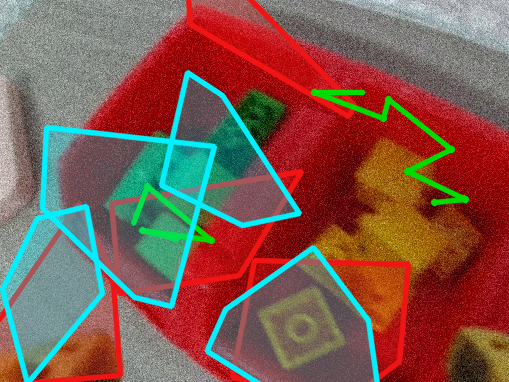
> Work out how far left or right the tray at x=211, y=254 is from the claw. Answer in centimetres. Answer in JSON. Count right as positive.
{"right_cm": -3.7}
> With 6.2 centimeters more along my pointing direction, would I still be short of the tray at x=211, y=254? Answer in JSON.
{"value": true}
